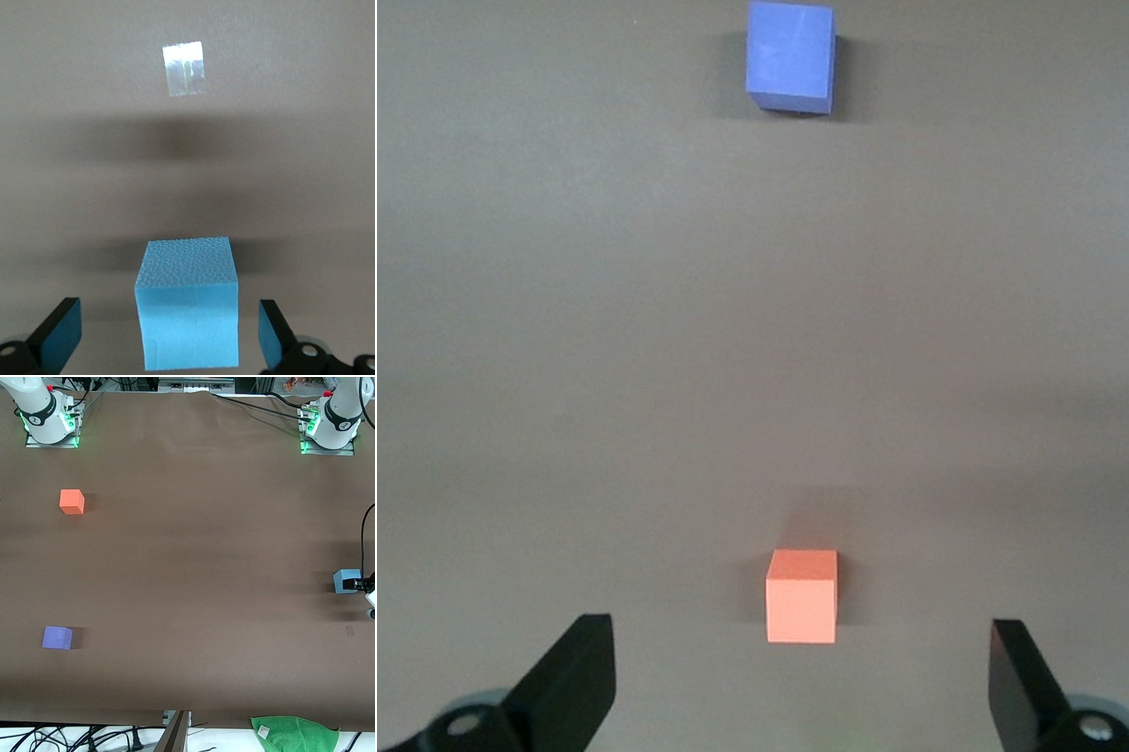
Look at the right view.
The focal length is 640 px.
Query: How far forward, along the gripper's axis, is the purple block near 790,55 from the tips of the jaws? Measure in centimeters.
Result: 32.5 centimeters
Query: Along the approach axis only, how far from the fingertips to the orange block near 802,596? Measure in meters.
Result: 0.389 meters
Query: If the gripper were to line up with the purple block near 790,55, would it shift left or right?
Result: Left
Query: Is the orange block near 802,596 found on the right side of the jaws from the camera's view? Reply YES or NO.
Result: NO
